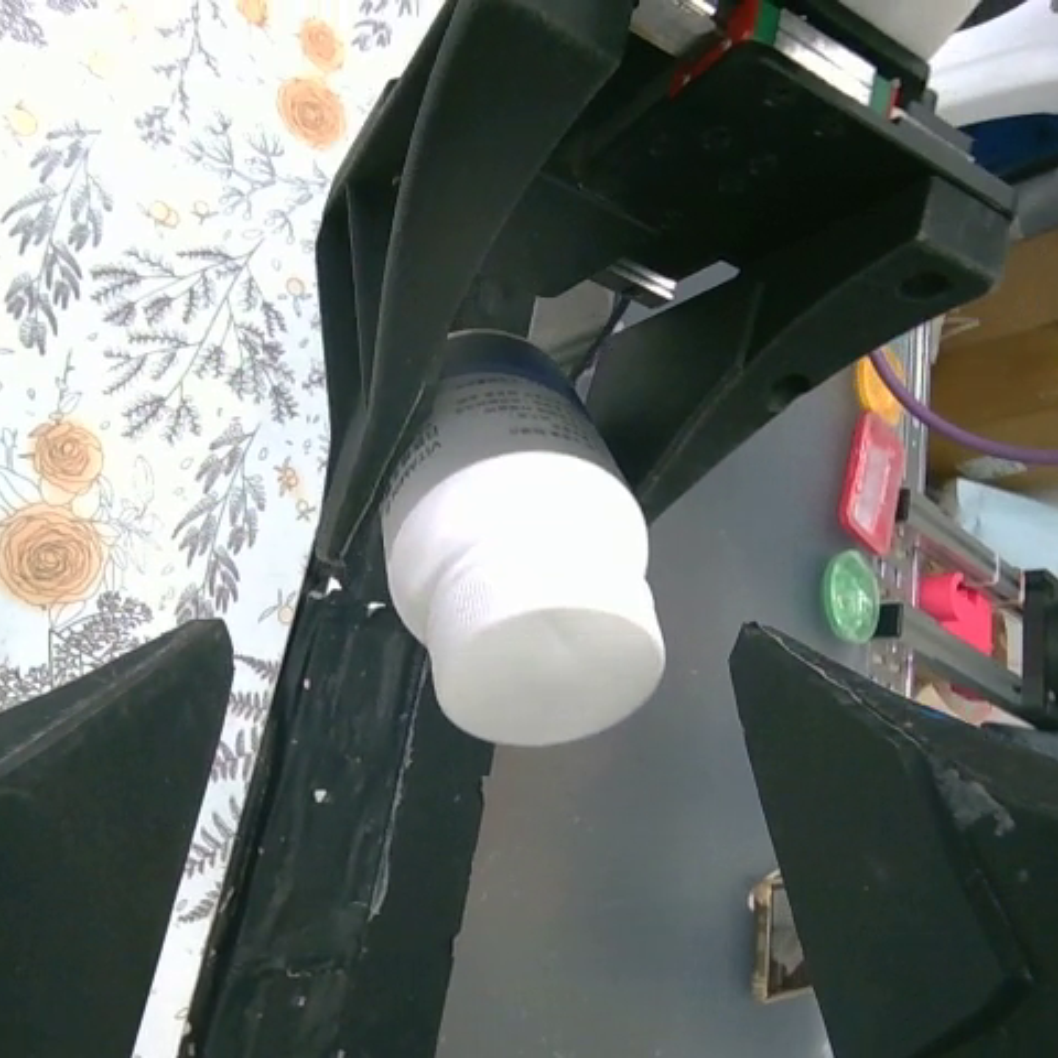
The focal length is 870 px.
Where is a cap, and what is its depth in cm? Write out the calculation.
Position in the image: (541, 640)
Edges: (428, 649), (662, 649)
Span in pixels = 662 - 428 = 234 px
Physical span: about 3.8 cm
Depth = focal length * physical span / span in pixels = 870 * 3.8 / 234 = 14.1 cm
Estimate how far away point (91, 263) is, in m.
0.363
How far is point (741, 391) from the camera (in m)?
0.171
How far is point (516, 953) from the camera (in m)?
0.462
